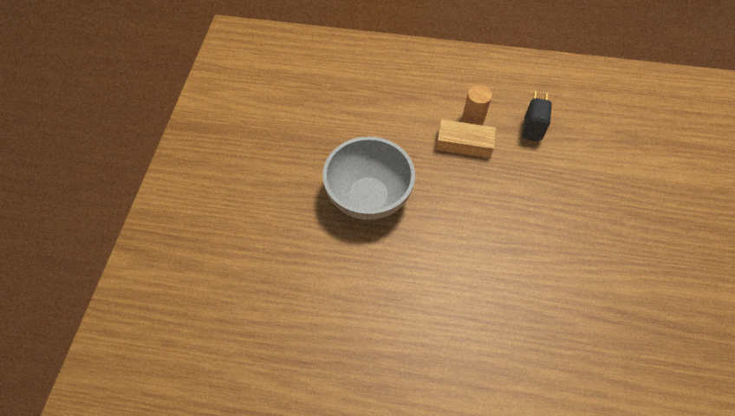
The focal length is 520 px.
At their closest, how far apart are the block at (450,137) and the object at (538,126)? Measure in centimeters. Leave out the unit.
3.2
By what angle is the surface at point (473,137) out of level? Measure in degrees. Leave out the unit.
0
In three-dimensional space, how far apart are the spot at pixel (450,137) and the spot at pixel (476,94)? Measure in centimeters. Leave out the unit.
5.4
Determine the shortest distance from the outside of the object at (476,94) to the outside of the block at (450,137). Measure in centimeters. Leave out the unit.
1.1
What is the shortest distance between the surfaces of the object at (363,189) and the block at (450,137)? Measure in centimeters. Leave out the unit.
5.2
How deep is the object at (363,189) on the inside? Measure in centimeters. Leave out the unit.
3.8
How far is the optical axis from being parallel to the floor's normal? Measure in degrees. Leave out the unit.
30
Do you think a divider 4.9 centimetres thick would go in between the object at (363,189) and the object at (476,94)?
yes
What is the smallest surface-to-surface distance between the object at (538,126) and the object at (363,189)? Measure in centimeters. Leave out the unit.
14.3
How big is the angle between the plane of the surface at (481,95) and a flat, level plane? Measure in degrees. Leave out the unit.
0
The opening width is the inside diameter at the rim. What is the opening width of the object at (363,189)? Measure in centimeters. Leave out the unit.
8.4
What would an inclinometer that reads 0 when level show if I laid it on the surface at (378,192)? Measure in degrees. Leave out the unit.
0
